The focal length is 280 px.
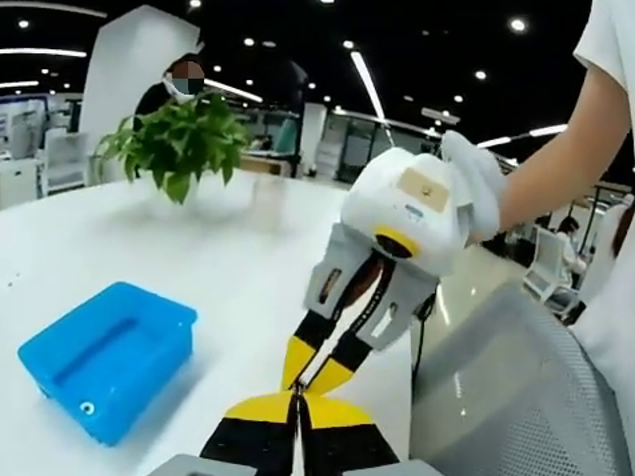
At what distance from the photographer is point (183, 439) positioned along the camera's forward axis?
0.17 metres

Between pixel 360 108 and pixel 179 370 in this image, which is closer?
pixel 179 370

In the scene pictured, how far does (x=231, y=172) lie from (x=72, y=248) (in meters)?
0.44

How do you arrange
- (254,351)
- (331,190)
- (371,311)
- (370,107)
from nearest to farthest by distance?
(371,311), (254,351), (331,190), (370,107)

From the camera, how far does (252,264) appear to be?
0.51 metres

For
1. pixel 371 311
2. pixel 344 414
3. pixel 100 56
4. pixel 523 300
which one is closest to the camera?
pixel 344 414

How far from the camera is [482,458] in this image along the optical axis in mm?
162

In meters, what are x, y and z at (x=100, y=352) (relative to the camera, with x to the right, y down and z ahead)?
(-0.235, 0.121, 0.220)

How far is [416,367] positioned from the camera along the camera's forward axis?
1.074 feet

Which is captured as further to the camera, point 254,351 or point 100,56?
point 100,56

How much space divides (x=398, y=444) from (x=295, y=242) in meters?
0.52

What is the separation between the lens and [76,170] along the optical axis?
70.86 inches

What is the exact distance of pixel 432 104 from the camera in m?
4.66

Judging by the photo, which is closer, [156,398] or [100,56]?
[156,398]

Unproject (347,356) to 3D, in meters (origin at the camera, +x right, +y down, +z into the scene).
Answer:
(0.021, 0.080, 0.178)

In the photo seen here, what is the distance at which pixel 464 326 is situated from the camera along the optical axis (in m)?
0.30

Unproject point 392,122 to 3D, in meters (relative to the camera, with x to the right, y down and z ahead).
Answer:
(1.519, -2.327, 5.168)

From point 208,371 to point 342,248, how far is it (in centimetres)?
19.4

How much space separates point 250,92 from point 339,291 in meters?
5.56

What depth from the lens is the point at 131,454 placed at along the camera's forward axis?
13.6cm

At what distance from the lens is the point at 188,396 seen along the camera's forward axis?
215 millimetres

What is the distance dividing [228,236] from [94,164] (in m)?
2.44

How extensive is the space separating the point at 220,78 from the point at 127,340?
560.0 centimetres
